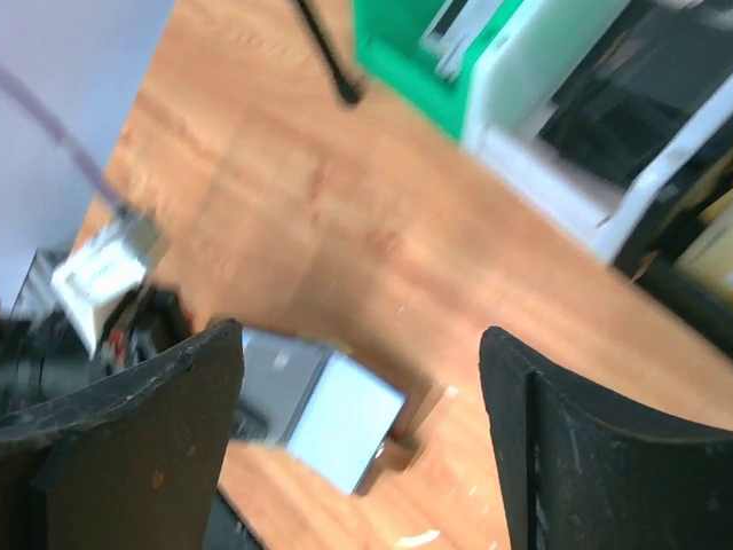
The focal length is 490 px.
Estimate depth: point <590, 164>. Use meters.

approximately 0.297 meters

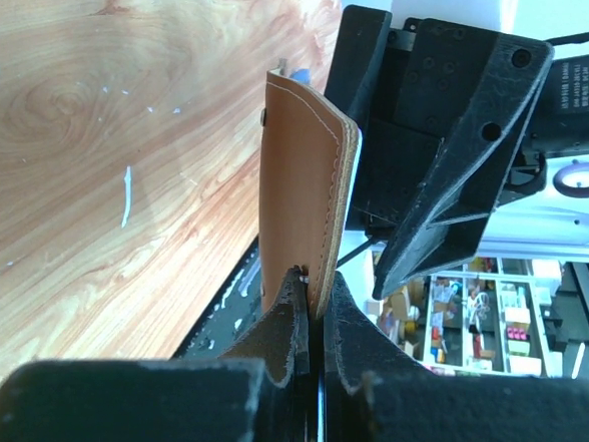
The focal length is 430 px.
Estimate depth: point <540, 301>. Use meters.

approximately 4.581 meters

